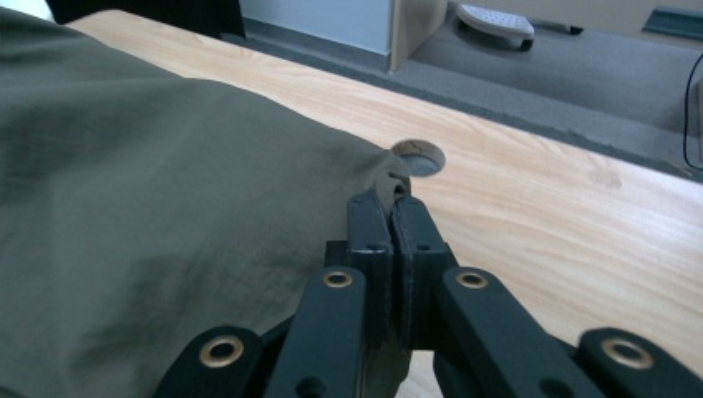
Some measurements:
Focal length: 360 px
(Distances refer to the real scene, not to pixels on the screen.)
**Any idea how far the spot at pixel (x=145, y=128) is from the spot at pixel (x=521, y=120)? Use a full sentence.**
The spot at pixel (x=145, y=128) and the spot at pixel (x=521, y=120) sit about 1404mm from each other.

**Which one's further back, the spot at pixel (x=521, y=120) or the spot at pixel (x=309, y=62)? Use a full sentence.**
Of the spot at pixel (x=521, y=120) and the spot at pixel (x=309, y=62), the one farther from the camera is the spot at pixel (x=309, y=62).

**What is the depth separation between the spot at pixel (x=145, y=128) and the spot at pixel (x=456, y=176), the farther of the two? Use a full sentence.**
From the camera, the spot at pixel (x=456, y=176) is more distant than the spot at pixel (x=145, y=128) by 156mm.

